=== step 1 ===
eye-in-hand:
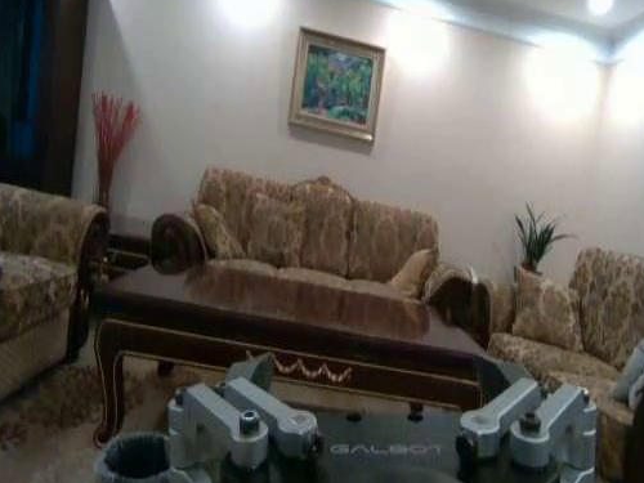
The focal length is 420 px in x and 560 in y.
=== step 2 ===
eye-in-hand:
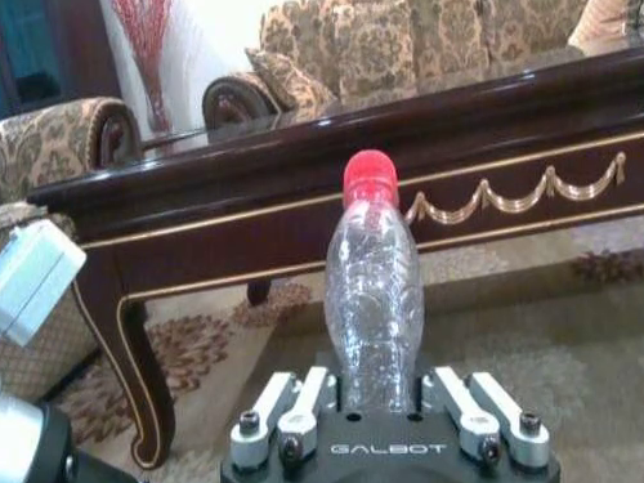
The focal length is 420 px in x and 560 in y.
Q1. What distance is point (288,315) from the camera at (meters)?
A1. 1.45 m

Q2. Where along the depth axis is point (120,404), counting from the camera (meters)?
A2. 1.23 m

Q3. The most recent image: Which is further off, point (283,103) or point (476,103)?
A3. point (283,103)

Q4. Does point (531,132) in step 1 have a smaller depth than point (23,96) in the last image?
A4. no

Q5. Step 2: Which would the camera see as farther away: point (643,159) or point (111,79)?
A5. point (111,79)

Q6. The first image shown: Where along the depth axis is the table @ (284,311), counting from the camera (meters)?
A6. 1.89 m

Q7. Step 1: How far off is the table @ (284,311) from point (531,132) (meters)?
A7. 3.04 m

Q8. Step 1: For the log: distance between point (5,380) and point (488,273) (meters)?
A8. 3.52 m

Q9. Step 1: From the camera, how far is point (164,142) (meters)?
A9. 3.74 m

